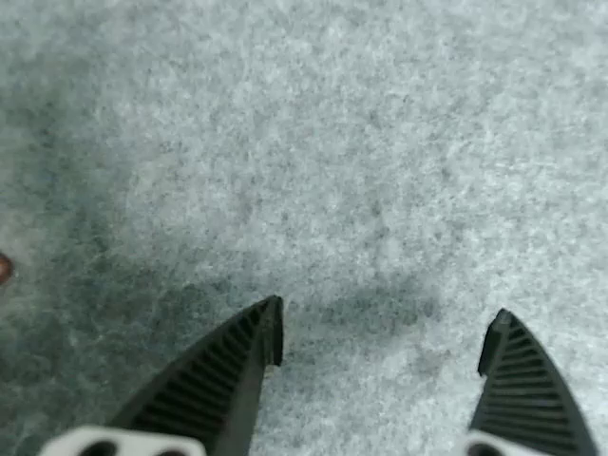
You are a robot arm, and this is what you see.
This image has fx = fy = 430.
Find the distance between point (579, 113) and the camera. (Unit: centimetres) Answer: 14.1 centimetres.
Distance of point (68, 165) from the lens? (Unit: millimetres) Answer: 135 millimetres.
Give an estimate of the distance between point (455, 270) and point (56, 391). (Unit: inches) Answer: 4.9 inches.
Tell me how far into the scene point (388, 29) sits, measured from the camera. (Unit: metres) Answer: 0.143 metres.
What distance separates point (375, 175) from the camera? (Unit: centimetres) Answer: 13.7 centimetres.
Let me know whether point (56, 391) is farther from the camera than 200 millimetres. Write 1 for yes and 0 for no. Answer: 0
